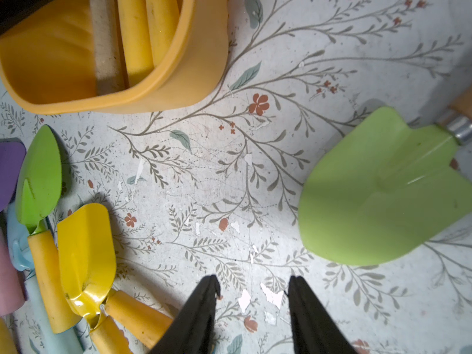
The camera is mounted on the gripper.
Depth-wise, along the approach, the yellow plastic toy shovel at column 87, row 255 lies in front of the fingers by 6.7 cm.
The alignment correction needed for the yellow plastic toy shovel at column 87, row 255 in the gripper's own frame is 15.4 cm to the left and 5.5 cm down.
